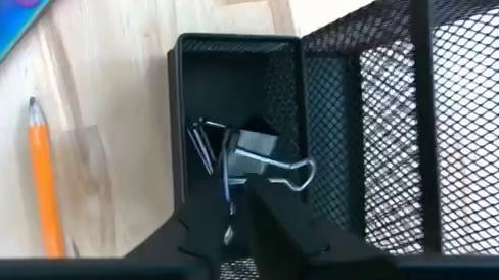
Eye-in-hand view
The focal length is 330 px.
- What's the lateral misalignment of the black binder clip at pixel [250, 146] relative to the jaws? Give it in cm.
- right 0.8cm
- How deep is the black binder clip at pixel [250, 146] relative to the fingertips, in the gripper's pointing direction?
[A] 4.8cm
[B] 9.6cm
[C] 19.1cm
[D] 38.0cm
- A
